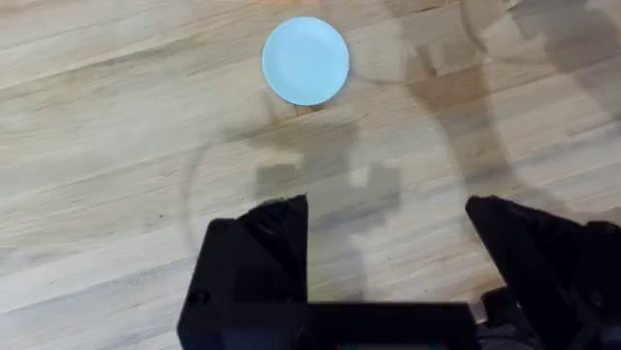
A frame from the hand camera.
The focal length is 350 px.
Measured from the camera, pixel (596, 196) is fifty-two centimetres away.
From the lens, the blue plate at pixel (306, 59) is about forty-seven centimetres away.
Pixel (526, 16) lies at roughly forty-nine centimetres from the camera.
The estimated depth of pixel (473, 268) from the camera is fifty-one centimetres.
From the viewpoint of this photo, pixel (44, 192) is forty-six centimetres away.
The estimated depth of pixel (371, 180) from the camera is forty-nine centimetres.
